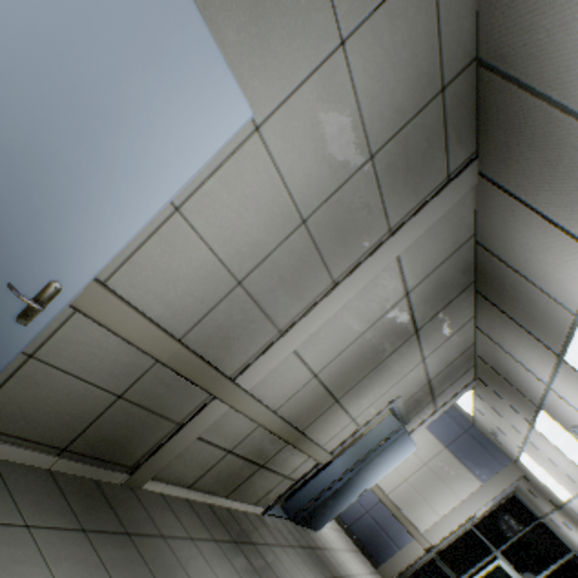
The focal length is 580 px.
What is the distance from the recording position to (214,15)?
7.40ft

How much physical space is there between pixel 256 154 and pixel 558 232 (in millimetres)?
2264

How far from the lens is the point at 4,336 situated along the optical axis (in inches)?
84.4

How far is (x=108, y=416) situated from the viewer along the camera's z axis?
3.38 meters

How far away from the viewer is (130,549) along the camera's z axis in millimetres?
3330

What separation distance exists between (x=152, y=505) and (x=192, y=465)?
58 centimetres

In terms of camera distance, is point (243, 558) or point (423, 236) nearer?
point (423, 236)

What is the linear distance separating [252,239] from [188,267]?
1.34 ft

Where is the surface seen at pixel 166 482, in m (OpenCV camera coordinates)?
(-1.01, 1.61, 4.57)

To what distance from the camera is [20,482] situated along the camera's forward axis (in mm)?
2876

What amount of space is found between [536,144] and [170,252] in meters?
2.13

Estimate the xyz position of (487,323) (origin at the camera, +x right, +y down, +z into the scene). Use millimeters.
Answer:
(2007, 431, 6635)

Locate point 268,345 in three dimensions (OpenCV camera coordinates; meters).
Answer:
(-0.16, 0.41, 4.15)

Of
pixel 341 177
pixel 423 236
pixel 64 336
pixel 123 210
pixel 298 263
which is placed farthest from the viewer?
pixel 423 236

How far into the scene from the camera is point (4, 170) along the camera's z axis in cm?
181

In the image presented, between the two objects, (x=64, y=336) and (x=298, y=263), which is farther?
(x=298, y=263)

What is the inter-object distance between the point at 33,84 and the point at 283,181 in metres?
1.54

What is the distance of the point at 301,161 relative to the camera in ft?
10.2

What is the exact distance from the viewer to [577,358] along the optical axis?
5420 mm

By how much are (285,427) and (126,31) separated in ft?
13.3

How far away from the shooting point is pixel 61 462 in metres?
3.31

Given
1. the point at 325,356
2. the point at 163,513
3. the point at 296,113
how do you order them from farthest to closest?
the point at 325,356 > the point at 163,513 > the point at 296,113

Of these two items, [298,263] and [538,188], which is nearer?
[298,263]
